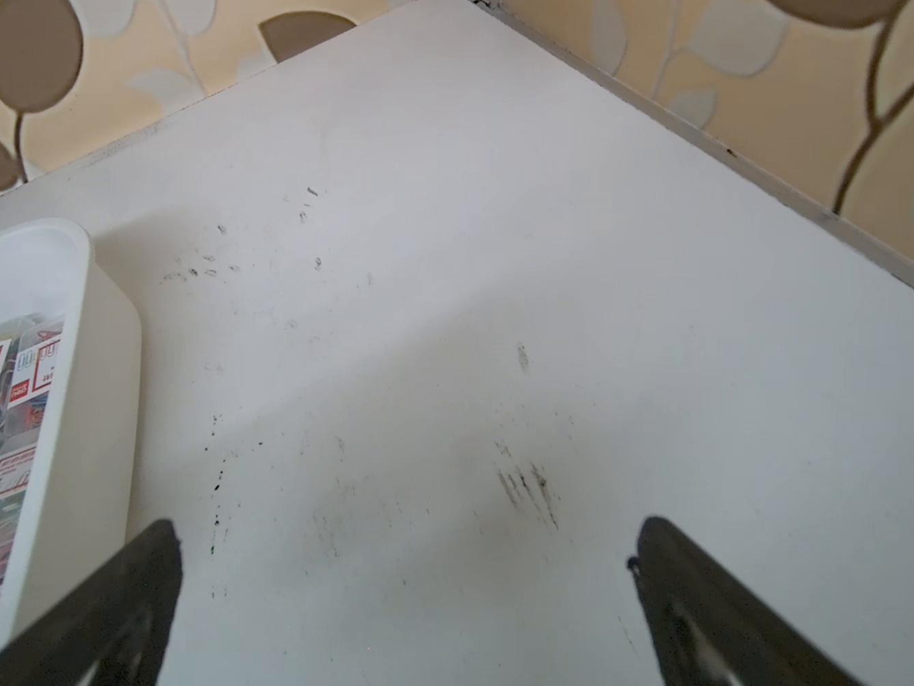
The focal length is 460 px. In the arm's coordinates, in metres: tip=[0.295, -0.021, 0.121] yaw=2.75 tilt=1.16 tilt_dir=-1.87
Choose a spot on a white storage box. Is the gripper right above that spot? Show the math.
White storage box: pixel (26, 271)
Where the gripper would land: (468, 617)
Error right in the picture ≈ -0.255 m
Error up in the picture ≈ 0.166 m
Picture right, in the arm's axes = (cos(yaw), sin(yaw)) = (cos(2.75), sin(2.75)) = (-0.924, 0.382)
Picture up, in the arm's axes = (-sin(yaw), cos(yaw)) = (-0.382, -0.924)
Move = error right × picture right + error up × picture up = -0.255 × (-0.924, 0.382) + 0.166 × (-0.382, -0.924) = (0.172, -0.251) m
New position = tip + move = (0.295, -0.021) + (0.172, -0.251) = (0.467, -0.272) m
Length of the move = √(0.172² + (-0.251)²) = 0.304 m
Lined up (within 0.02 m)? 0.304 ≥ 0.02, so no
